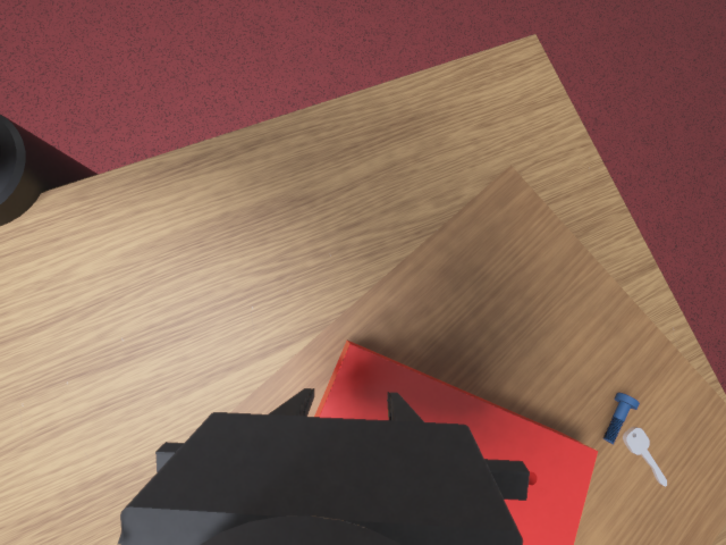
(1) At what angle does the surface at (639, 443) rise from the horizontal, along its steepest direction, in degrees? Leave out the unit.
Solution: 1
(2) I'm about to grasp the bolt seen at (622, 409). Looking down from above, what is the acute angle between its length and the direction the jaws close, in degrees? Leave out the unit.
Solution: 58
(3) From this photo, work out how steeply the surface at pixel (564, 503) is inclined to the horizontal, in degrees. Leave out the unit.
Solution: 0
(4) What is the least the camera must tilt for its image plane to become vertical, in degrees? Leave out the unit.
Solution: 80
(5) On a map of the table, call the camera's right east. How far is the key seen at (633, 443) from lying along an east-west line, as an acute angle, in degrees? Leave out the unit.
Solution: 59
